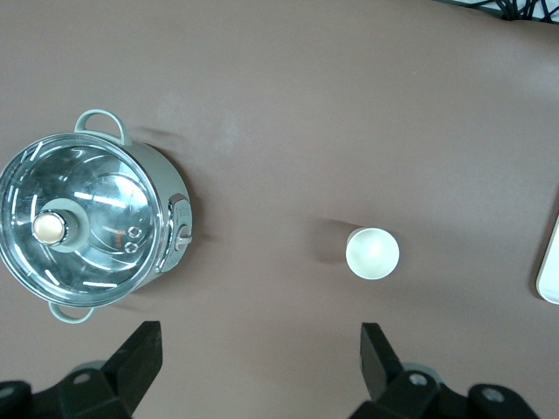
<question>How wide is the cup where the fingers would close on it?
(A) 3.5 centimetres
(B) 1.6 centimetres
(C) 7.6 centimetres
(D) 16.4 centimetres</question>
<answer>C</answer>
<question>Along the viewing direction, how far away is the cup?
(A) 49.6 centimetres
(B) 91.1 centimetres
(C) 167.1 centimetres
(D) 27.0 centimetres</question>
<answer>A</answer>
